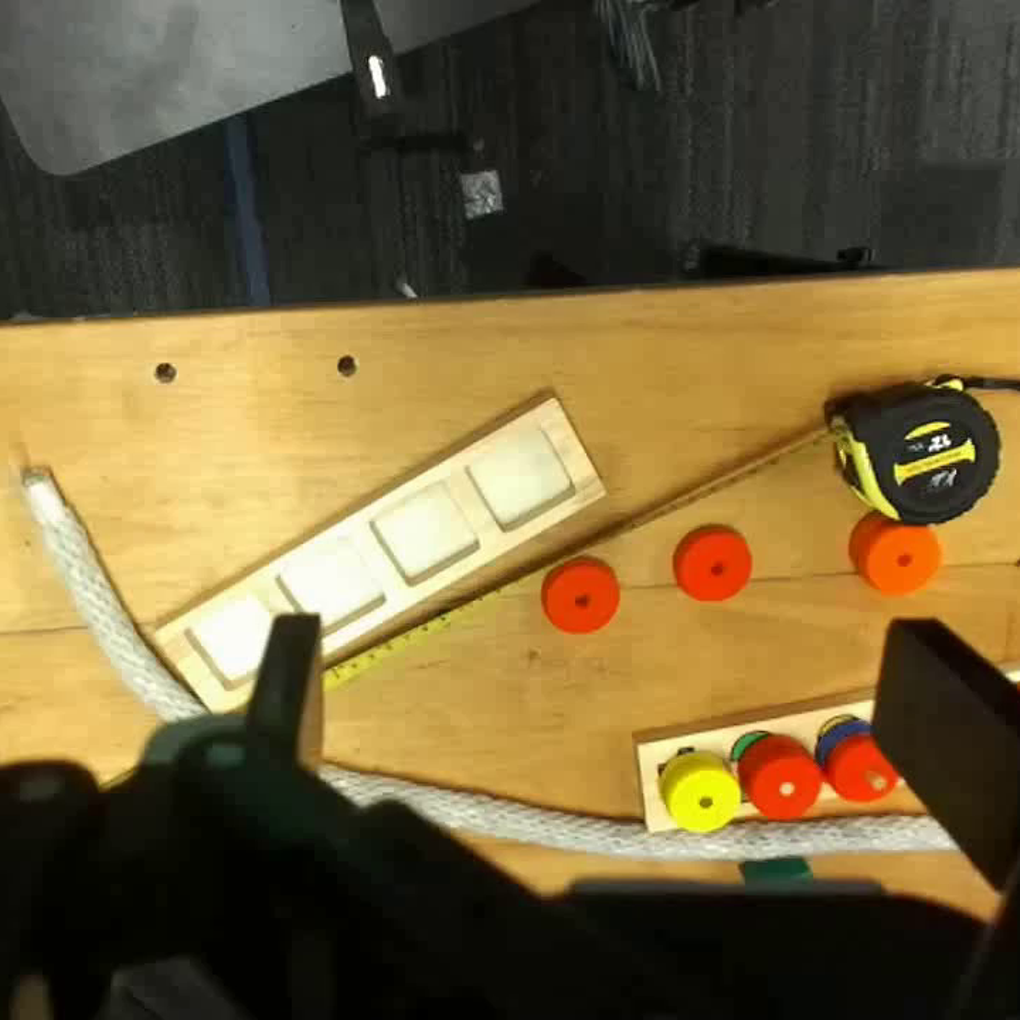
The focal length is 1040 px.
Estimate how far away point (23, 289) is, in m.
1.303
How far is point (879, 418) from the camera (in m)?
0.452
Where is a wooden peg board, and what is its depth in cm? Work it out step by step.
Pixel: (509, 486)
Edge pixels: (183, 678), (581, 444)
Apparent size = √((581 − 183)² + (678 − 444)²) = 462 px
Physical size ≈ 21.6 cm
Depth = focal length × physical size / apparent size = 1040 × 21.6 / 462 = 48.6 cm
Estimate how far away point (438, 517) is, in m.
0.481
